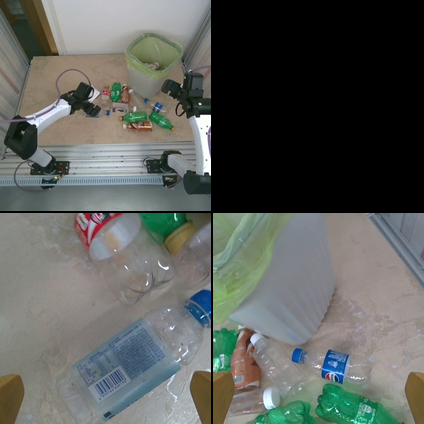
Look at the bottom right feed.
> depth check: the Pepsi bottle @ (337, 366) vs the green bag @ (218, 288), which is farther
The Pepsi bottle.
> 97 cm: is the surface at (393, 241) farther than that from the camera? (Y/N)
N.
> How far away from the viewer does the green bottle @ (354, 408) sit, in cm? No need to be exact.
~28 cm.
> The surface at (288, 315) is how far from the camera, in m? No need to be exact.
~0.25 m.
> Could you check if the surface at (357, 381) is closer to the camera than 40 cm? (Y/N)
Y.
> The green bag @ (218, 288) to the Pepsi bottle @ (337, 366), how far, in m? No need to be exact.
~0.24 m.
